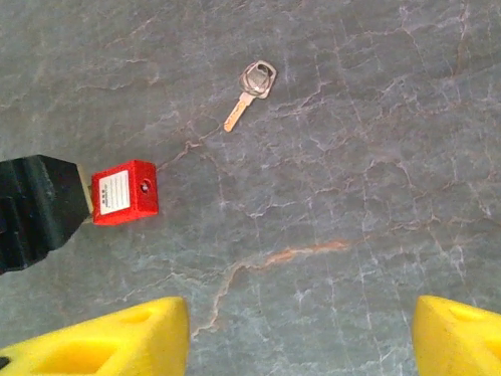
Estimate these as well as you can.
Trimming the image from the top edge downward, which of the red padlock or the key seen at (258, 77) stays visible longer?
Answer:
The red padlock.
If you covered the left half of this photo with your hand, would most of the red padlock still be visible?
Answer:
No.
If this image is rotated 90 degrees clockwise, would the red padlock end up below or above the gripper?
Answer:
Above.
